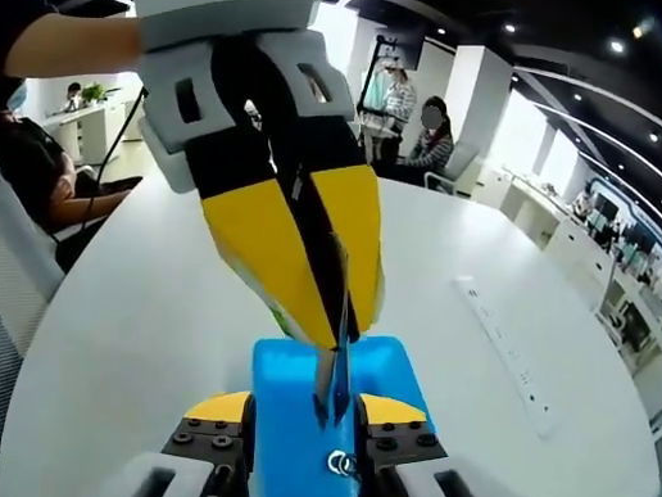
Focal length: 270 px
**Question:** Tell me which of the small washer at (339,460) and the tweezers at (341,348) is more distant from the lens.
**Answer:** The small washer

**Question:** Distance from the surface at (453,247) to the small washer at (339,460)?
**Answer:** About 46.7 cm

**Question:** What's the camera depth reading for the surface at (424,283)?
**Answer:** About 38.7 cm

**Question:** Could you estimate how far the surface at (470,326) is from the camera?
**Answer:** About 33.0 cm

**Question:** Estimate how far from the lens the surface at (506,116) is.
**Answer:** About 360.6 cm

